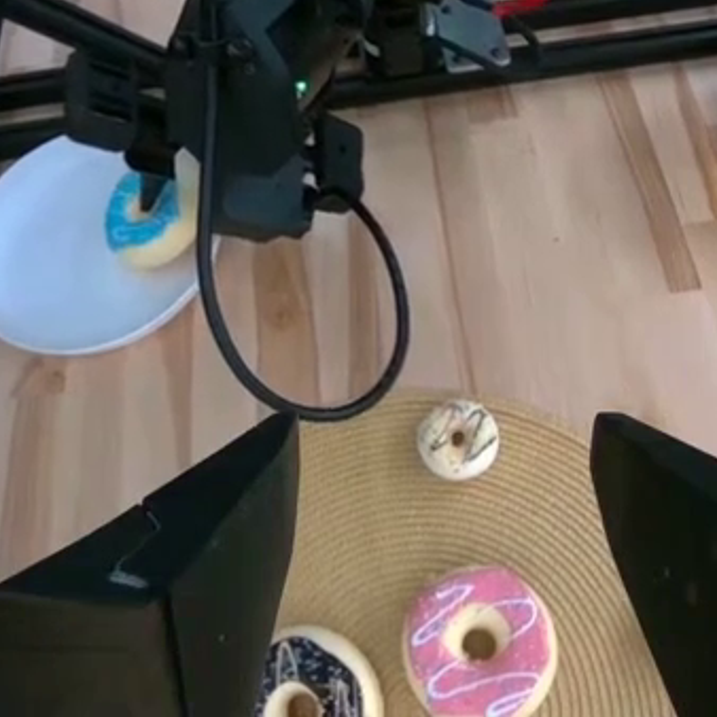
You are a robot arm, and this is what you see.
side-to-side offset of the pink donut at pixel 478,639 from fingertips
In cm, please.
Close to 3.3 cm to the right.
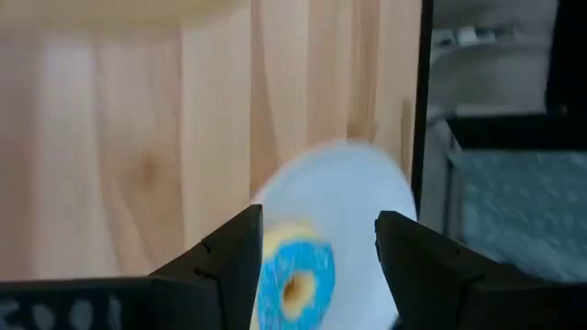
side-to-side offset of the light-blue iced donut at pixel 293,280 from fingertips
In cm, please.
Close to 1.2 cm to the left.
